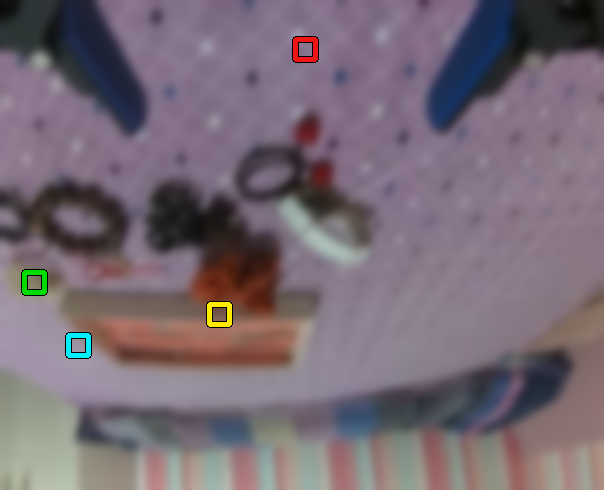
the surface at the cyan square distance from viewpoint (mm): 532
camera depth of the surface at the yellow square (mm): 380
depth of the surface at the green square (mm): 281
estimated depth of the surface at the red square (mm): 174
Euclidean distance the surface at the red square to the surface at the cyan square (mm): 641
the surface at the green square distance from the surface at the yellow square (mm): 218
